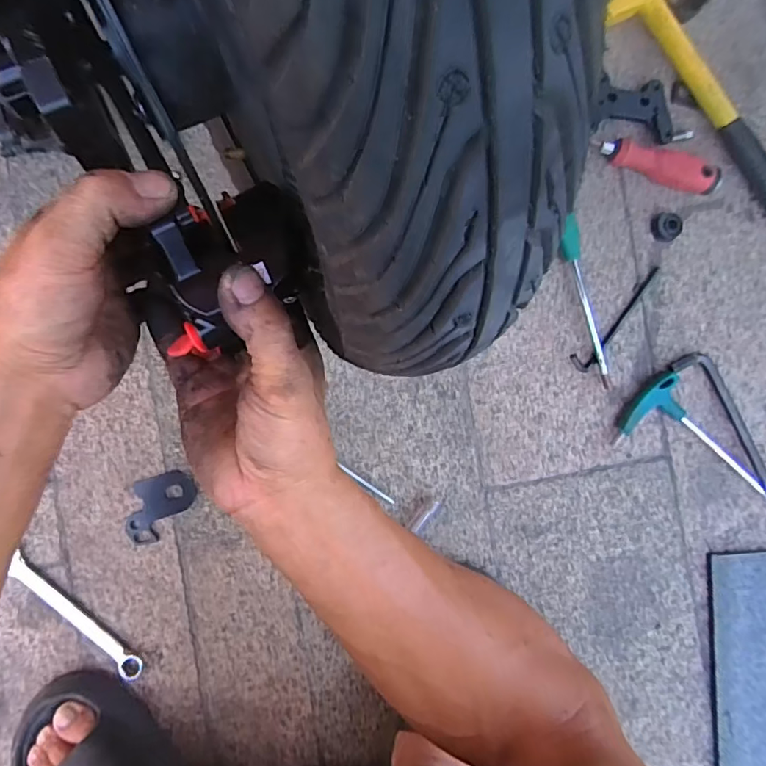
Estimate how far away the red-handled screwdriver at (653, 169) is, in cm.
54.4
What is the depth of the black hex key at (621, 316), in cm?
55.4
